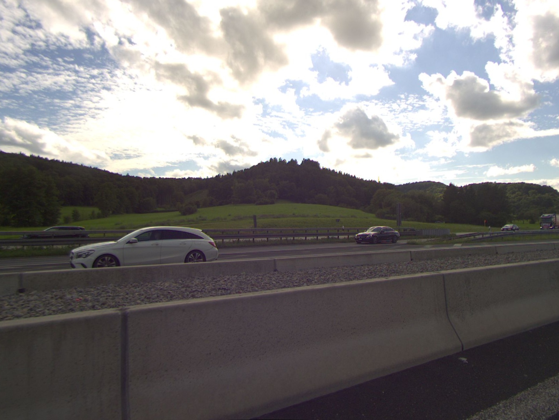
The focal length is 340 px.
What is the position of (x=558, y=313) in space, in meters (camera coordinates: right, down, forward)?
(4.18, 1.49, 5.25)

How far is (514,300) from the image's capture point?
489 centimetres

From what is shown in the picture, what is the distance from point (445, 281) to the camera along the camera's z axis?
13.8 feet

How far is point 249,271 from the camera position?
537 centimetres

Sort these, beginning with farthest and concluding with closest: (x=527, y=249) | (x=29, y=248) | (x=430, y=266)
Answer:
(x=29, y=248), (x=527, y=249), (x=430, y=266)

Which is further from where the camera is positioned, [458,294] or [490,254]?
[490,254]

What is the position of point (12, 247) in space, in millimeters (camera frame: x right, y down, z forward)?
(-14375, 1936, 18117)

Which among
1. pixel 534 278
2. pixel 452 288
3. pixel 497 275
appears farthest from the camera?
pixel 534 278

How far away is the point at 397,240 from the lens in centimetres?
2911

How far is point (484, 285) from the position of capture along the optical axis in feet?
14.8

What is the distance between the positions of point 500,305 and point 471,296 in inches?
25.8

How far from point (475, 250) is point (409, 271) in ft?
15.4

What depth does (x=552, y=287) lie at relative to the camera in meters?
5.56

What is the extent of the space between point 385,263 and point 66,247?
18.4 meters

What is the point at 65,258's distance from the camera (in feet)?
48.8

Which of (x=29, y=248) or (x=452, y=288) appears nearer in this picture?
(x=452, y=288)

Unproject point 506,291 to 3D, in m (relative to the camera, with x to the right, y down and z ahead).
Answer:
(3.13, 1.08, 4.84)

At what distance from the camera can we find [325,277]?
15.8 ft

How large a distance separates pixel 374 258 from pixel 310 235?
24836 millimetres

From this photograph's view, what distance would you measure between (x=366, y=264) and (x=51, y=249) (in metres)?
18.3

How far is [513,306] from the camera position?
4798mm

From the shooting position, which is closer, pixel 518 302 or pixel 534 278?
pixel 518 302

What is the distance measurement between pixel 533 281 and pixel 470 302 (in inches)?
66.8
